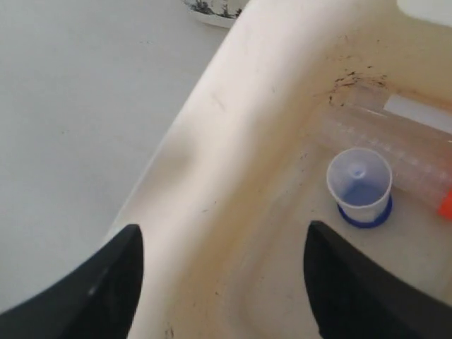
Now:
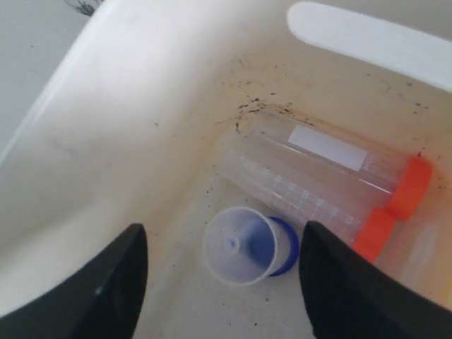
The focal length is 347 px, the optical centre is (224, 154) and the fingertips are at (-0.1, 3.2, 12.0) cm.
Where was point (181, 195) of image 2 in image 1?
[279, 160]
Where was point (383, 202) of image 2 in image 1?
out of view
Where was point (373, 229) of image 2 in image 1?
out of view
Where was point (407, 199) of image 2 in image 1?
out of view
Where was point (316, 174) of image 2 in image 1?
[410, 137]
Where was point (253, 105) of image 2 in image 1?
[349, 79]
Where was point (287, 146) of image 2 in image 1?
[381, 114]
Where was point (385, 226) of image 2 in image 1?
out of view
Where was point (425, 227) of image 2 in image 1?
out of view
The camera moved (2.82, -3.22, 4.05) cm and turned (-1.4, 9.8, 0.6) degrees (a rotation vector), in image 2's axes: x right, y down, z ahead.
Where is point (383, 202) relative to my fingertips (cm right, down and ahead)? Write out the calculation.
In image 1: out of view, so can't triangulate
Depth by eye: about 21.2 cm
Right of the camera = (x - centre x) * depth / focal length = (383 - 224) * 21.2 / 347 = 9.7 cm
Down from the camera = (y - centre y) * depth / focal length = (202 - 154) * 21.2 / 347 = 2.9 cm
Offset = (right, down, depth) - fingertips = (9.7, 2.9, 21.2) - (-0.1, 3.2, 12.0) = (9.8, -0.3, 9.2) cm
Between the fingers? no
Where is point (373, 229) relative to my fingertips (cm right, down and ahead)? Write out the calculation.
In image 1: out of view, so can't triangulate
Depth by eye: about 20.0 cm
Right of the camera = (x - centre x) * depth / focal length = (373 - 224) * 20.0 / 347 = 8.6 cm
Down from the camera = (y - centre y) * depth / focal length = (229 - 154) * 20.0 / 347 = 4.3 cm
Offset = (right, down, depth) - fingertips = (8.6, 4.3, 20.0) - (-0.1, 3.2, 12.0) = (8.7, 1.1, 8.0) cm
Between the fingers? no
